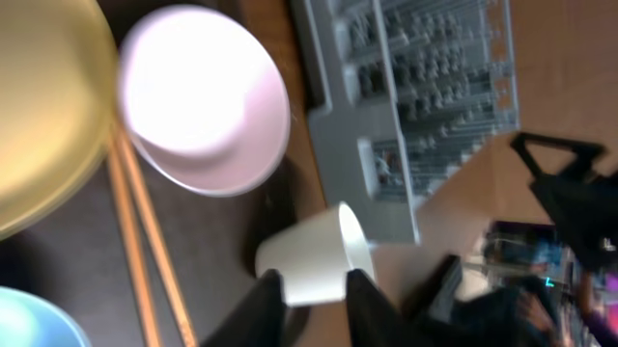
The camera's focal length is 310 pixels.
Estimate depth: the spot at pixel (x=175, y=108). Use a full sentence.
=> From the lens, the spot at pixel (x=175, y=108) is about 229 mm away.
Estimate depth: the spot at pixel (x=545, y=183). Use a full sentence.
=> Looking through the camera, the spot at pixel (x=545, y=183) is about 234 mm away.
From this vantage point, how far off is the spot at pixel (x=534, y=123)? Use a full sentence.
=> The spot at pixel (x=534, y=123) has a depth from the camera of 738 mm.
